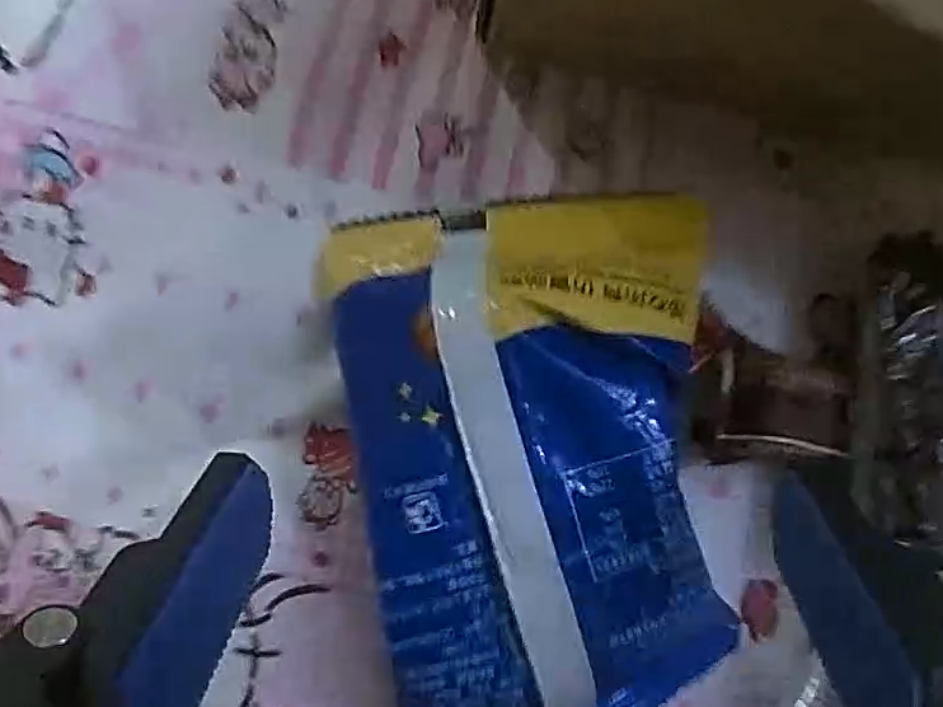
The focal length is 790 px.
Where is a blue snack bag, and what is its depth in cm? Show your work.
Location: (510, 345)
Opposite edges: (369, 536), (678, 486)
Span in the image = √((678 - 369)² + (536 - 486)²) = 313 px
Real span ≈ 5.3 cm
Distance = focal length × real span / span in the image = 790 × 5.3 / 313 = 13.4 cm
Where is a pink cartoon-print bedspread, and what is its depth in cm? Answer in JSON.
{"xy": [135, 6], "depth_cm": 15.7}
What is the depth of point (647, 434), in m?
0.129
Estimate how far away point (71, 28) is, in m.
0.153
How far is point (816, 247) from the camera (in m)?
0.181
